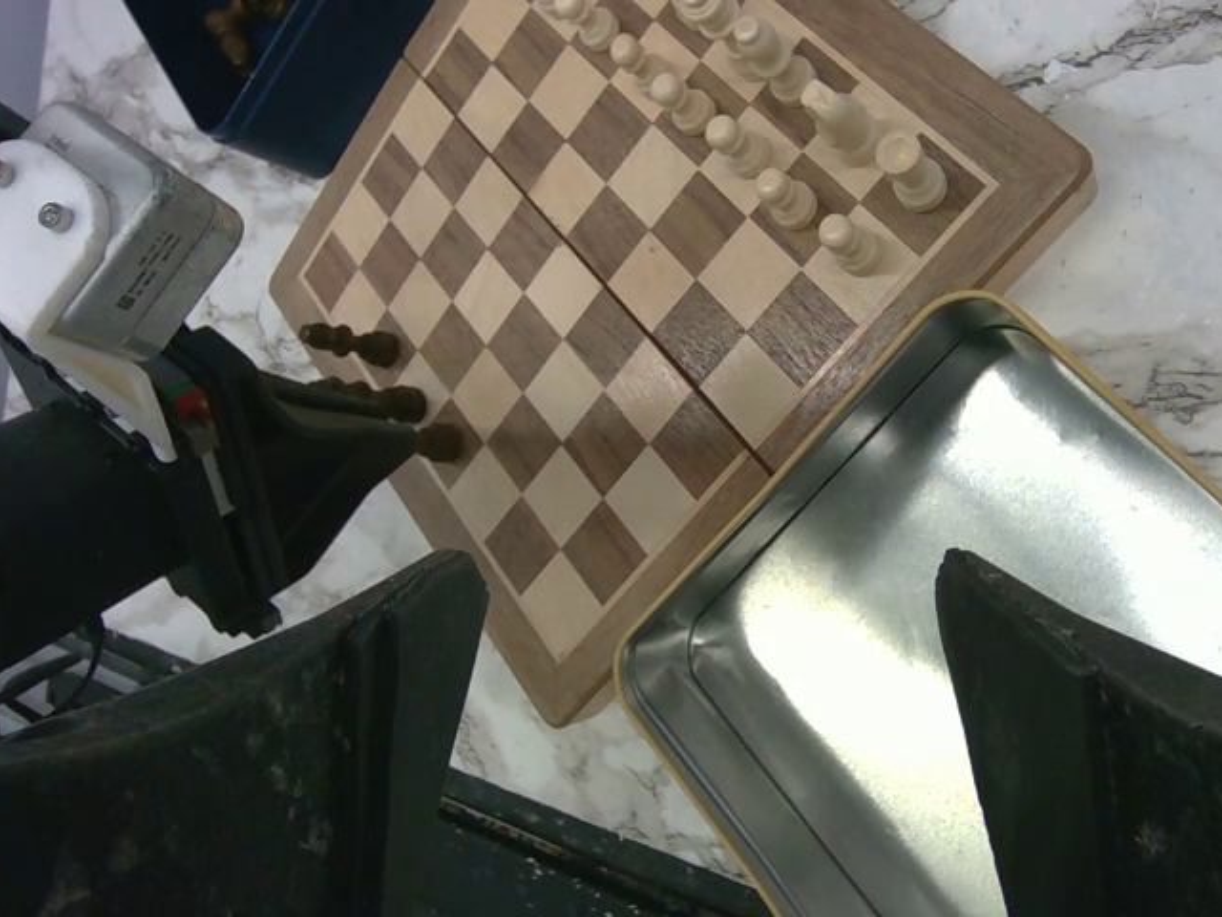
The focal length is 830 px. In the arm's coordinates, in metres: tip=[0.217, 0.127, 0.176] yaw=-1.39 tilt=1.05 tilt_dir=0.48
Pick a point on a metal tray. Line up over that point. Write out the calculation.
Metal tray: at (984, 453)
Where the gripper would land: (937, 557)
Error right in the image ≈ 0.018 m
Error up in the image ≈ 0.035 m
Image right, in the arm's axes = (cos(yaw), sin(yaw)) = (cos(-1.39), sin(-1.39)) = (0.180, -0.984)
Image up, in the arm's axes = (-sin(yaw), cos(yaw)) = (0.984, 0.180)
Move = error right × image right + error up × image up = 0.018 × (0.180, -0.984) + 0.035 × (0.984, 0.180) = (0.038, -0.011) m
Goal = tip + move = (0.217, 0.127) + (0.038, -0.011) = (0.255, 0.116) m
Distance to move = √(0.038² + (-0.011)²) = 0.040 m
Already lined up (within 0.02 m)? 0.040 ≥ 0.02, so no
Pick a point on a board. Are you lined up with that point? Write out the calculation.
Board: at (642, 333)
Where the gripper would land: (937, 557)
Error right in the image ≈ -0.105 m
Error up in the image ≈ 0.088 m
Image right, in the arm's axes = (cos(yaw), sin(yaw)) = (cos(-1.39), sin(-1.39)) = (0.180, -0.984)
Image up, in the arm's axes = (-sin(yaw), cos(yaw)) = (0.984, 0.180)
Move = error right × image right + error up × image up = -0.105 × (0.180, -0.984) + 0.088 × (0.984, 0.180) = (0.068, 0.119) m
Goal = tip + move = (0.217, 0.127) + (0.068, 0.119) = (0.285, 0.246) m
Distance to move = √(0.068² + 0.119²) = 0.137 m
Lined up (within 0.02 m)? 0.137 ≥ 0.02, so no
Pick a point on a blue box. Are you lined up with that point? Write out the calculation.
Blue box: at (287, 113)
Where the gripper would land: (937, 557)
Error right in the image ≈ -0.306 m
Error up in the image ≈ 0.224 m
Image right, in the arm's axes = (cos(yaw), sin(yaw)) = (cos(-1.39), sin(-1.39)) = (0.180, -0.984)
Image up, in the arm's axes = (-sin(yaw), cos(yaw)) = (0.984, 0.180)
Move = error right × image right + error up × image up = -0.306 × (0.180, -0.984) + 0.224 × (0.984, 0.180) = (0.165, 0.341) m
Goal = tip + move = (0.217, 0.127) + (0.165, 0.341) = (0.382, 0.468) m
Distance to move = √(0.165² + 0.341²) = 0.379 m
Lined up (within 0.02 m)? 0.379 ≥ 0.02, so no
